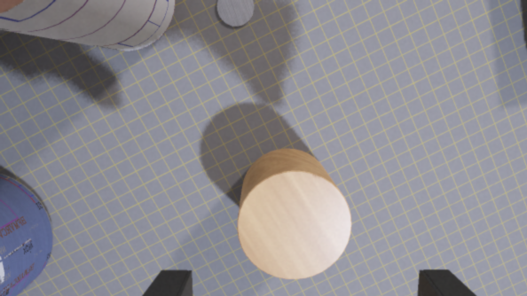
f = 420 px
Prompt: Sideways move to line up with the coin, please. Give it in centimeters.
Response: 3.0 cm to the left

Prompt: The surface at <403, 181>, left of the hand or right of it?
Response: Right

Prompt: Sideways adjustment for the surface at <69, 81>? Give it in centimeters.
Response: 11.9 cm to the left

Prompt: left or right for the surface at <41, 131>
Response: Left

